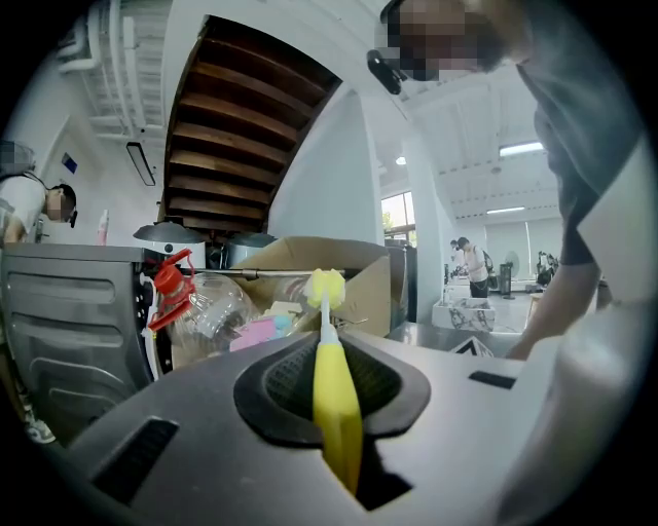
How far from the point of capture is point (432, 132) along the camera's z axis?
1542 mm

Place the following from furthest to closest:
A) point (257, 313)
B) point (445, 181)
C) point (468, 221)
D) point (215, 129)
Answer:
point (468, 221)
point (445, 181)
point (215, 129)
point (257, 313)

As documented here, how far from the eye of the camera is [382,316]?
468 millimetres

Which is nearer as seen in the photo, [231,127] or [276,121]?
[231,127]

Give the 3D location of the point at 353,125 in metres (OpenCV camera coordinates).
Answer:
(0.211, -1.074, 1.029)

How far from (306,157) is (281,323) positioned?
175.2cm

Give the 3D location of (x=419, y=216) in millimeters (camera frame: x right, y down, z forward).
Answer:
(960, -425, 1437)

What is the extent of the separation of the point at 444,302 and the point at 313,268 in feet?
3.610

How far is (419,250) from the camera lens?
1430 mm

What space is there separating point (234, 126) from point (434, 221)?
207.3 cm

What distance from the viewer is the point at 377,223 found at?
90.7 cm

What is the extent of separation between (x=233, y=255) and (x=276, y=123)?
1273 mm

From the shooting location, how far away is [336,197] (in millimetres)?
1142

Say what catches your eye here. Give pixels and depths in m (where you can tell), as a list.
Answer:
- brush [335, 390]
- cardboard box [355, 262]: 0.563 m

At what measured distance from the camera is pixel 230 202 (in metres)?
1.645

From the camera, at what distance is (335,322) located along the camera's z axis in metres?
0.281

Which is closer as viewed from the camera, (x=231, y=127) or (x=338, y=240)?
(x=338, y=240)

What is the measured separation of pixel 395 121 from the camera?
126.3 centimetres
